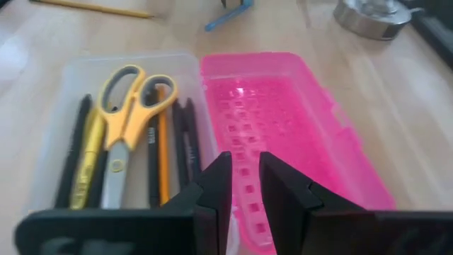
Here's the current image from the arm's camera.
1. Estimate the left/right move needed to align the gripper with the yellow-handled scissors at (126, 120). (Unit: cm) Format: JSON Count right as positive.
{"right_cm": -10.5}
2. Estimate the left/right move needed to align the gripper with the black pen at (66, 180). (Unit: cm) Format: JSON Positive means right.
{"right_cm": -13.8}
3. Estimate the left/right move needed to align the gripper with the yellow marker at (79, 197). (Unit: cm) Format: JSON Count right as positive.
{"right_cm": -12.4}
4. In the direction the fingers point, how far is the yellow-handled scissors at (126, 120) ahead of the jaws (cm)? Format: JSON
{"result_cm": 10.9}
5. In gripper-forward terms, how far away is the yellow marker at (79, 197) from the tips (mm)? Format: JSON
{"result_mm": 49}
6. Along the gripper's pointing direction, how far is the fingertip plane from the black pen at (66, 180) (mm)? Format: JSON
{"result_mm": 58}
